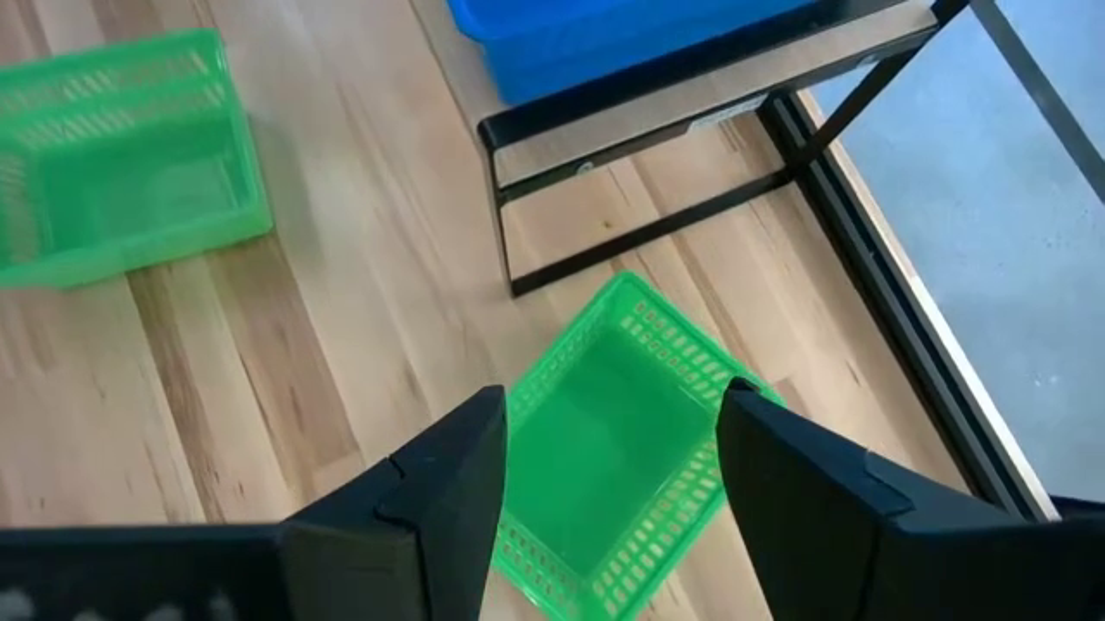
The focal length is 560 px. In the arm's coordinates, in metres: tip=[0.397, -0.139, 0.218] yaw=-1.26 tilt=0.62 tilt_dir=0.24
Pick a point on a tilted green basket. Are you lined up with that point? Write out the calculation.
Tilted green basket: pixel (603, 439)
Going straight down, the gripper lands at: (561, 443)
Gap right in the image ~ 0.025 m
Gap up in the image ~ 0.002 m
Image right, in the arm's axes = (cos(yaw), sin(yaw)) = (cos(-1.26), sin(-1.26)) = (0.306, -0.952)
Image up, in the arm's axes = (-sin(yaw), cos(yaw)) = (0.952, 0.306)
Move = gap right * image right + gap up * image up = 0.025 * (0.306, -0.952) + 0.002 * (0.952, 0.306) = (0.010, -0.023) m
Goal = tip + move = (0.397, -0.139) + (0.010, -0.023) = (0.407, -0.162) m
Distance to move = sqrt(0.010**2 + (-0.023)**2) = 0.025 m
Lined up (within 0.02 m)? 0.025 >= 0.02, so no
